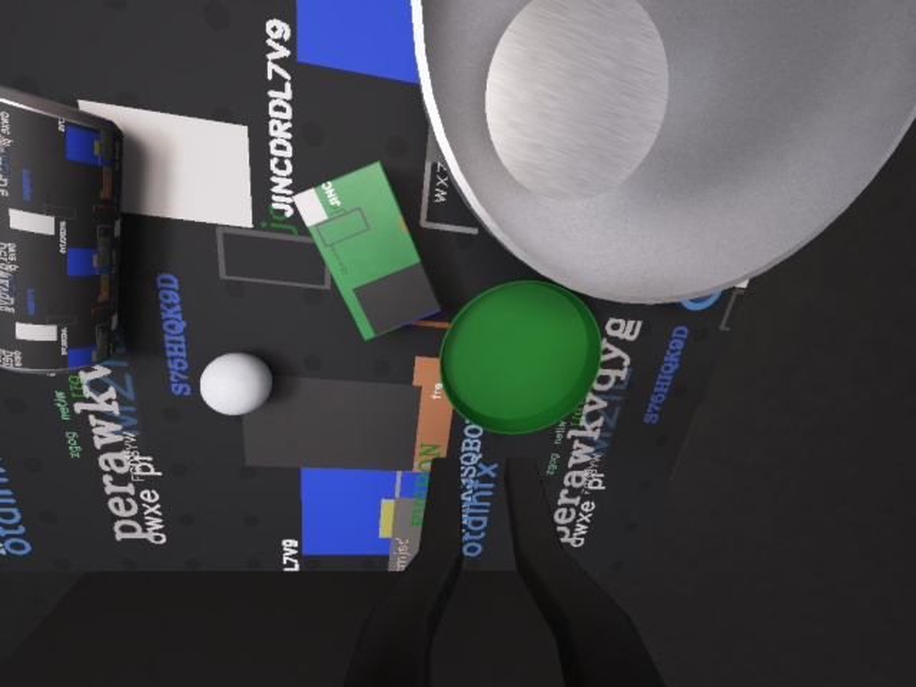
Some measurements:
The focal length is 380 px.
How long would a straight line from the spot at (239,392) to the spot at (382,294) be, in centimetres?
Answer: 10.6
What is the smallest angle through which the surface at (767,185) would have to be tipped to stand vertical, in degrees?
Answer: 11
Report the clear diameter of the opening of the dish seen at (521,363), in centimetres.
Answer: 11.3
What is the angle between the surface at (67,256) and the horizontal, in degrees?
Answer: 50
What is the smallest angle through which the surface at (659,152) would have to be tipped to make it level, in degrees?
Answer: 49
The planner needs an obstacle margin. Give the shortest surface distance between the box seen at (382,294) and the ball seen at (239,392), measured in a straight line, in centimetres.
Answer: 7.1
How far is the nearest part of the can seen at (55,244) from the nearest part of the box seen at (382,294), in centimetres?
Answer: 8.8
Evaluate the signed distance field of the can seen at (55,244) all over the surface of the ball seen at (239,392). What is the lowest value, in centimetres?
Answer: 5.0
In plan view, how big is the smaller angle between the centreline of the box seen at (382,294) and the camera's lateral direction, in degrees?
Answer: 69
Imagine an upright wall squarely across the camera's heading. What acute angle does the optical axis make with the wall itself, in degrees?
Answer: 21
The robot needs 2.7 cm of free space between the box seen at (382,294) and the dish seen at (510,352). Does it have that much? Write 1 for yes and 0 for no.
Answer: 0
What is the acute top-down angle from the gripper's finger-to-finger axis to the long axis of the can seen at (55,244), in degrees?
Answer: 73
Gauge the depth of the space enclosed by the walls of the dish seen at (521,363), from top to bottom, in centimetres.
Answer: 1.4
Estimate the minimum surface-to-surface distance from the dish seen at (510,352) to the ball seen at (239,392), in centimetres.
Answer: 11.0
